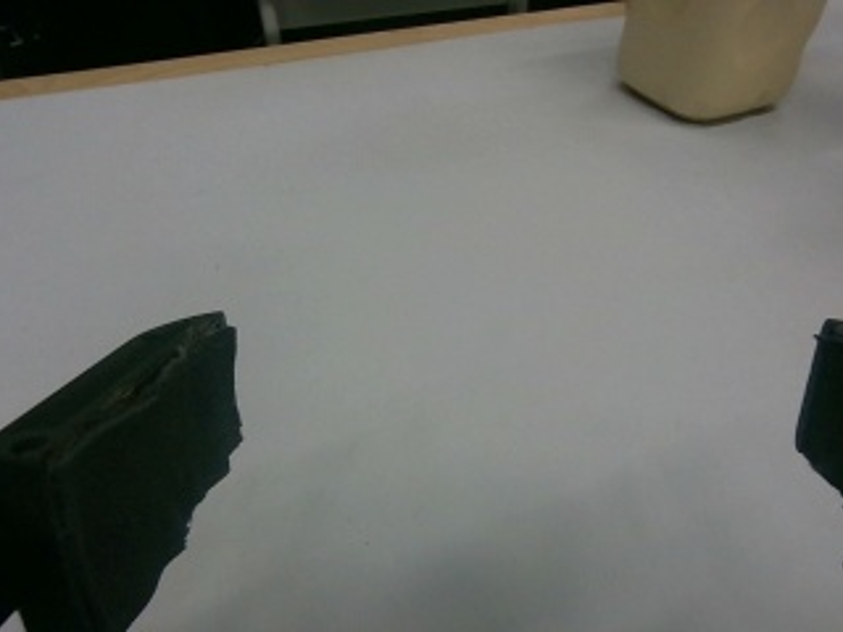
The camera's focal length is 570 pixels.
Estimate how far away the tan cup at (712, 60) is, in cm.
30.6
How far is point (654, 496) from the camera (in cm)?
15.7
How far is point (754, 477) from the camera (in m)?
0.161
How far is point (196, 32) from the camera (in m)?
1.490
